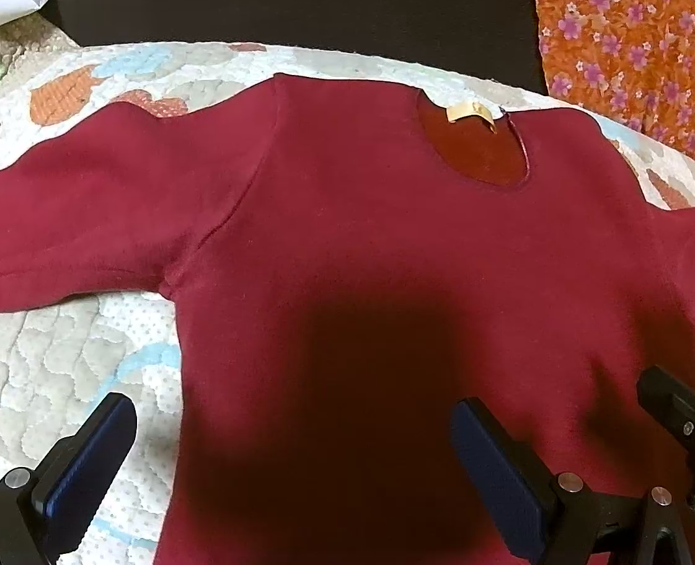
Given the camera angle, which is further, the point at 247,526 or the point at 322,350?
the point at 322,350

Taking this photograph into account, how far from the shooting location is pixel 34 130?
22.9 cm

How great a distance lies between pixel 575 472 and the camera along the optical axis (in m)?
0.146

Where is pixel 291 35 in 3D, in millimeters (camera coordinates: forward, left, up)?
(363, 53, 278)

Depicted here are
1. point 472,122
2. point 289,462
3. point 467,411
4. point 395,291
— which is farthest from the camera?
point 472,122

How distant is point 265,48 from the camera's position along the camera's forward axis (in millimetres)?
346

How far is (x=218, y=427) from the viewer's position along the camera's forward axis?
13.9cm

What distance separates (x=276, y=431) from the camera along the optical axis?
143 millimetres

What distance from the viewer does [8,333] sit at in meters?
0.148

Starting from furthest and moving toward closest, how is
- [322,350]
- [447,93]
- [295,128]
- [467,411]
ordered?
[447,93], [295,128], [322,350], [467,411]

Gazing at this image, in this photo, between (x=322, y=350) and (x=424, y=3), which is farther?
(x=424, y=3)

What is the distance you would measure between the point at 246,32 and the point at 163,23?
0.107 metres

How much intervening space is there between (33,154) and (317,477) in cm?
26.4

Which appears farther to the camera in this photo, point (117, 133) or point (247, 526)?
point (117, 133)

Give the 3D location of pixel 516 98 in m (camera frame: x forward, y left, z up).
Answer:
(0.360, -0.193, 0.201)

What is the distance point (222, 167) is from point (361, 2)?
28.6 centimetres

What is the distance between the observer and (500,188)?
25.0cm

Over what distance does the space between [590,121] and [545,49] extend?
0.180m

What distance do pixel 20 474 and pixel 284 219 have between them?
16.6 centimetres

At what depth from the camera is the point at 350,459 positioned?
141 millimetres

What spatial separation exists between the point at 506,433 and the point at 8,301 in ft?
0.788

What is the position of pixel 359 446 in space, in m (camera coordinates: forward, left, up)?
(0.144, -0.006, -0.066)

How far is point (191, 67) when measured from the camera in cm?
29.8
